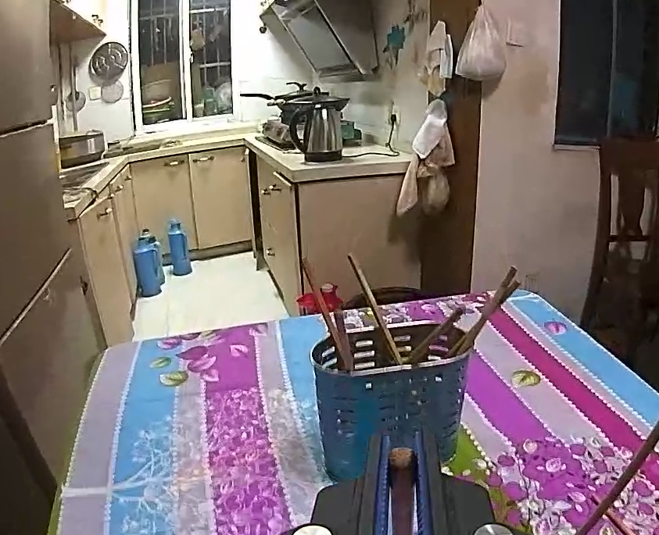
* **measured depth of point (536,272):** 1.9 meters
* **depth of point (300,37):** 2.7 meters
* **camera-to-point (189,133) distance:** 3.2 meters
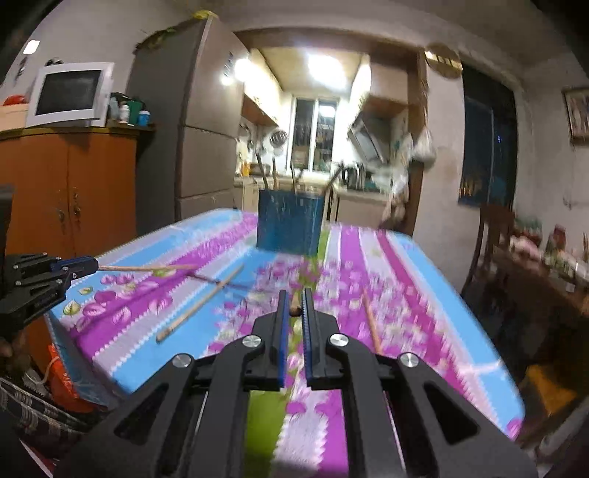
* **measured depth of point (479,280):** 1.4 meters
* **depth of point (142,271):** 0.4 meters
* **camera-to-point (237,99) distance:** 1.2 meters
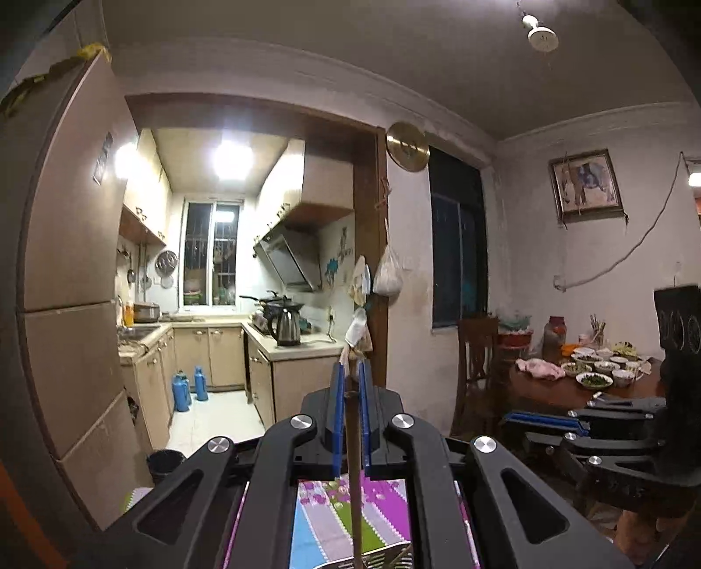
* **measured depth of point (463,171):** 2.0 meters
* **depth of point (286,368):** 1.5 meters
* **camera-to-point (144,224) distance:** 1.6 meters
